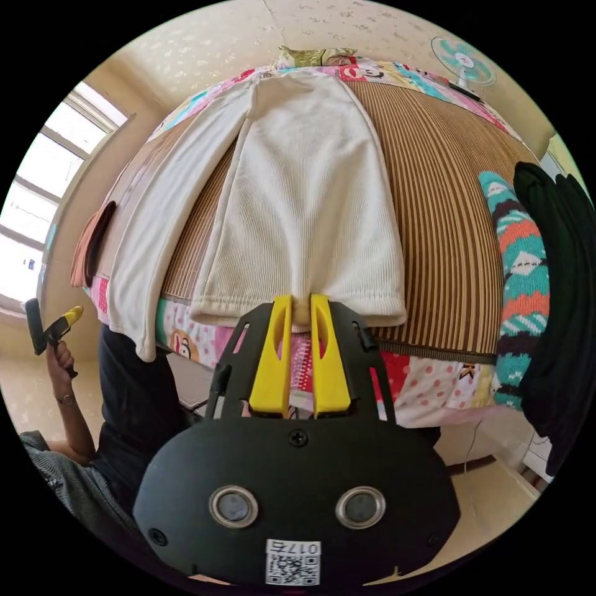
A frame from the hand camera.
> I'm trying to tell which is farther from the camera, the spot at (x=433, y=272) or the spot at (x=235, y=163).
the spot at (x=235, y=163)
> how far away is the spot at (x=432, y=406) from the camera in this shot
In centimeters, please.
13.5cm
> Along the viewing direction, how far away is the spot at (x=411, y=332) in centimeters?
14.5cm
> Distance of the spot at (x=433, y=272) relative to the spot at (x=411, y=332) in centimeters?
6.7cm
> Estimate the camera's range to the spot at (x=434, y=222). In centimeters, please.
15.0cm
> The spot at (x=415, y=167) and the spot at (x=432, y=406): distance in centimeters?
30.3cm
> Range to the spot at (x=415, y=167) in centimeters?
16.3cm
